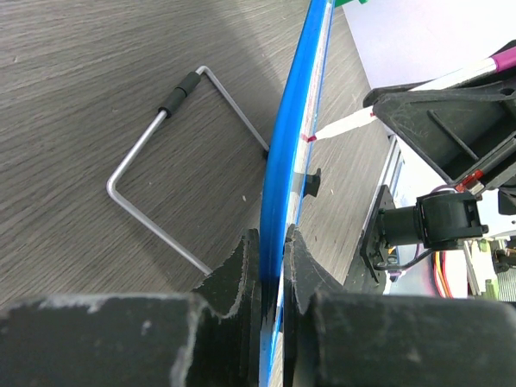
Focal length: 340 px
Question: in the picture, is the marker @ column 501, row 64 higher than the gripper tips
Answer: yes

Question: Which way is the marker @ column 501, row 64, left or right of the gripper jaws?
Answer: right

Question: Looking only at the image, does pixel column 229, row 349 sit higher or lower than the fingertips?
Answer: lower

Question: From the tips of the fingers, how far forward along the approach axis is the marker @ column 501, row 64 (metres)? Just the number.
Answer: 0.118

